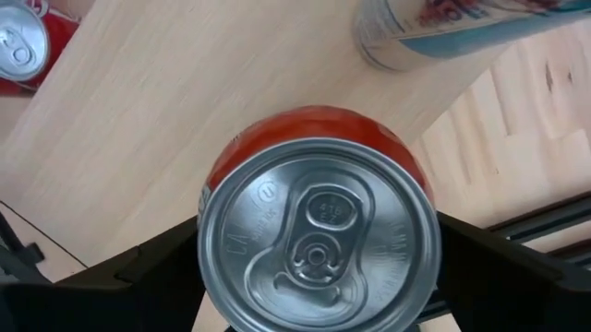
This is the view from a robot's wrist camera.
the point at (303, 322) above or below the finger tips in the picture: below
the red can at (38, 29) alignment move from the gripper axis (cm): 18.5 to the left, then 7.4 up
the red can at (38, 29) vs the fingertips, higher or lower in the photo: higher
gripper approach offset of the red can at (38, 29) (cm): 12.7
